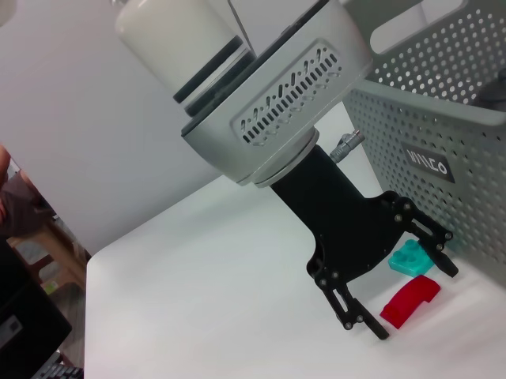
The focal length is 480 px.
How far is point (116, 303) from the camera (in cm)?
57.7
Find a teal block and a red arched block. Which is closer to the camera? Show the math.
Teal block: pixel (410, 259), depth ≈ 39.9 cm
Red arched block: pixel (410, 299), depth ≈ 36.2 cm
Depths: 36.2 < 39.9
Answer: red arched block
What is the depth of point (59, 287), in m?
2.19
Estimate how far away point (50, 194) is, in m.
0.72
